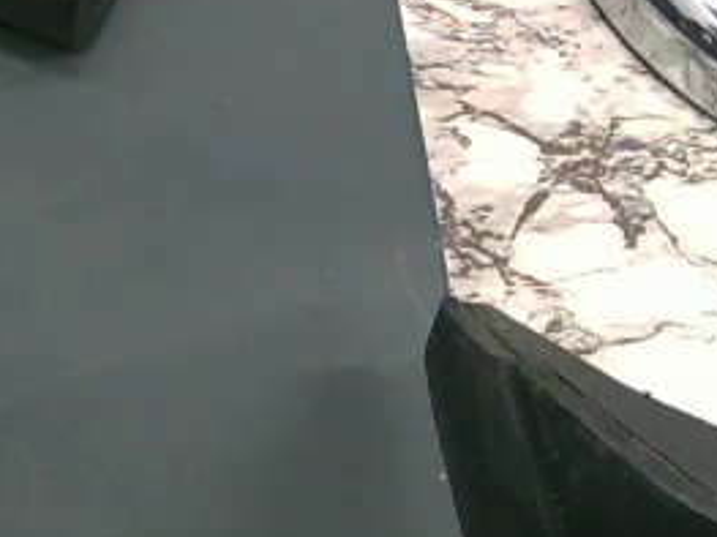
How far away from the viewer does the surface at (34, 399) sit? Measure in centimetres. around 15.3 centimeters
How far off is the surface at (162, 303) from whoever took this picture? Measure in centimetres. around 16.4 centimeters
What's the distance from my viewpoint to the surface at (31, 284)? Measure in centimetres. around 15.9 centimeters
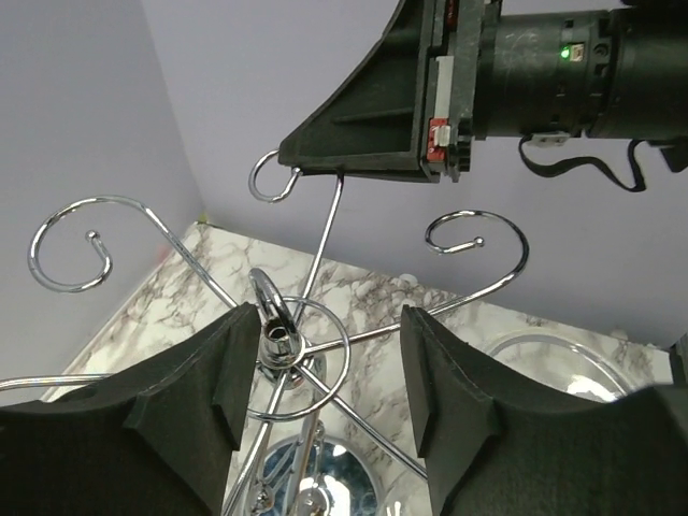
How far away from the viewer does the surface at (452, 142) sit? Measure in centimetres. around 18.9 centimeters
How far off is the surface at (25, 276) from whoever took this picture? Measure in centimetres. around 44.6 centimeters
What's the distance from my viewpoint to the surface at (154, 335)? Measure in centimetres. around 55.3 centimeters
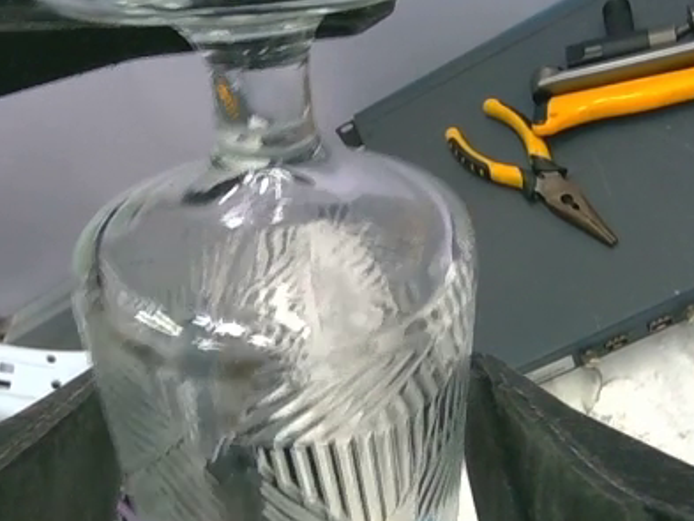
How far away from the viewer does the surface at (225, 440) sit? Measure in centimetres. around 9.5 centimeters
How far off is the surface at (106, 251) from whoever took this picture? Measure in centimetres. around 10.4 centimeters
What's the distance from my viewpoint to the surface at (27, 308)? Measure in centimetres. around 74.9 centimeters
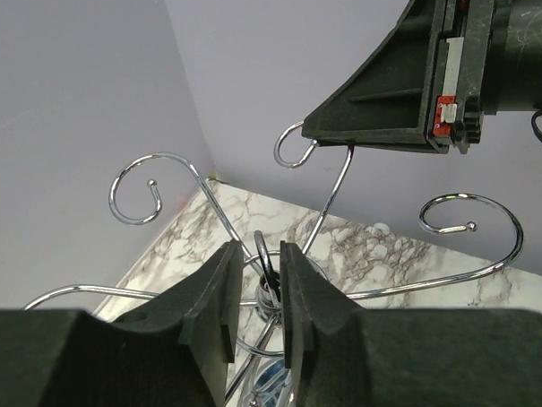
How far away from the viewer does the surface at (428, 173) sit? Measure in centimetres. around 52.3 centimeters
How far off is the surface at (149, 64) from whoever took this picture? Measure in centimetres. around 53.6 centimeters
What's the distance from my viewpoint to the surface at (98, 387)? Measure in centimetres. around 3.9 centimeters
